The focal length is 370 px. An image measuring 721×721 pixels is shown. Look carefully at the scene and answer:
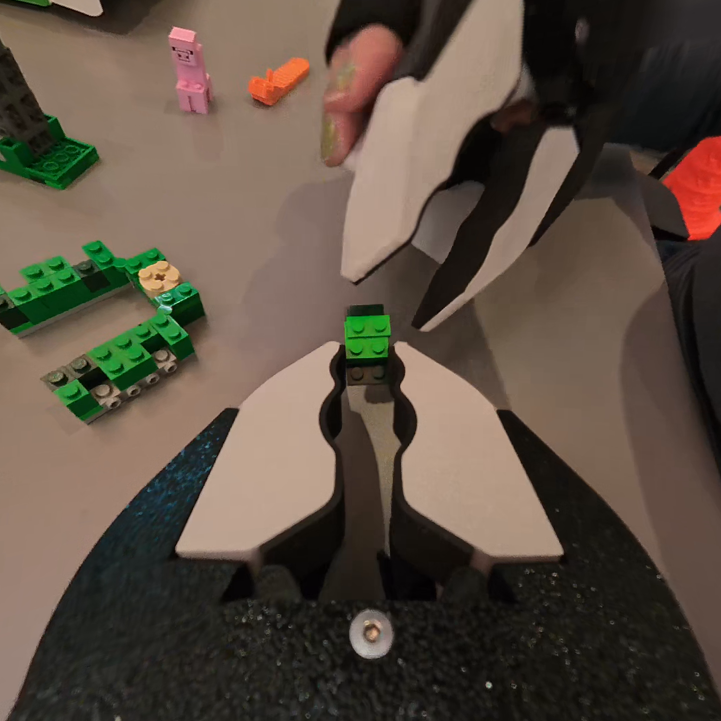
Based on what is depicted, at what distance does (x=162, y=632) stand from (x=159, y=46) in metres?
0.374

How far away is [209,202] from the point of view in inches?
8.52

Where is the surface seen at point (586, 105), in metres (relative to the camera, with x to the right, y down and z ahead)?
(0.084, -0.095, 0.141)

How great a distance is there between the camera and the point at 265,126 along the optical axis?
0.261m

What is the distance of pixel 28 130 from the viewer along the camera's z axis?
0.626ft

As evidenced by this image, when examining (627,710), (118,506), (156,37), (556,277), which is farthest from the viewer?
(156,37)

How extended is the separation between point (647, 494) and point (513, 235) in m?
0.140

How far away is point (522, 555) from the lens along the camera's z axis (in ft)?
0.201

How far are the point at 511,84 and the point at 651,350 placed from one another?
184 mm

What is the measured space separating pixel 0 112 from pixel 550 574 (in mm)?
273

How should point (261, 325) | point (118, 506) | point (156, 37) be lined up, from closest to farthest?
point (118, 506)
point (261, 325)
point (156, 37)

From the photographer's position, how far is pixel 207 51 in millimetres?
294

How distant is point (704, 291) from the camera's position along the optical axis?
21.3cm

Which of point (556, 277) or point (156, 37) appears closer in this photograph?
point (556, 277)

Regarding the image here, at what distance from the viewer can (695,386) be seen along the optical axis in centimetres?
21.2

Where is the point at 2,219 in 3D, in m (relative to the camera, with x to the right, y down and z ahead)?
(-0.171, -0.067, 0.185)

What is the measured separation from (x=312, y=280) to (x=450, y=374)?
0.117m

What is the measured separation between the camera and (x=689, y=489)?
17.9cm

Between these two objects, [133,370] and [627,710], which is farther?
[133,370]

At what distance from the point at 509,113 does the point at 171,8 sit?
0.326m

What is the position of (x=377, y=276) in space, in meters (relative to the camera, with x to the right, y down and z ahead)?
(0.010, -0.047, 0.212)

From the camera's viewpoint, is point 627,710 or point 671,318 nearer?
point 627,710

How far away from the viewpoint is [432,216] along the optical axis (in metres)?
0.174
